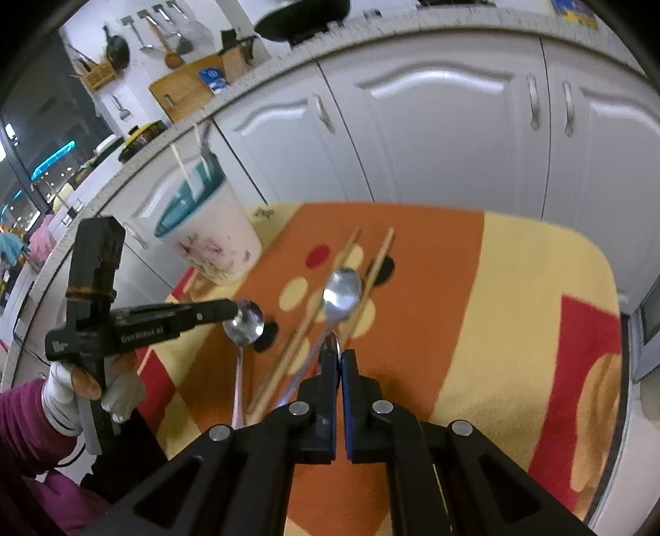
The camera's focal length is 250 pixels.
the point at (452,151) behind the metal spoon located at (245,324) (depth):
19.4 centimeters
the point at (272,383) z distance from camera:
20.4 centimeters
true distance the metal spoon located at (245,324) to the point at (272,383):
6.2 centimeters
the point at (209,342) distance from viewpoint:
27.1 centimeters
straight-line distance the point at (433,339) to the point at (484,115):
43.4 centimeters
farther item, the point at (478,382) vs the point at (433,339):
the point at (433,339)
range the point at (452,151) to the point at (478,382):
47.0 centimeters
